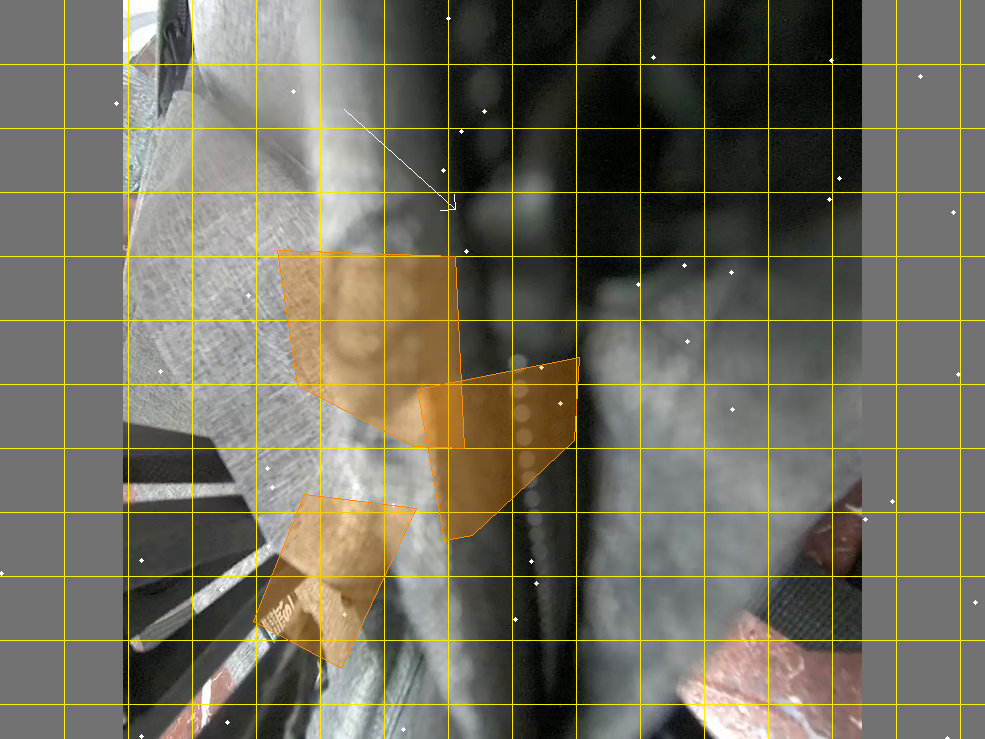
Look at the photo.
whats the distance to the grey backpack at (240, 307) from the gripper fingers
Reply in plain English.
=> Measured at the fingertips, my distance to the grey backpack at (240, 307) is 92mm.
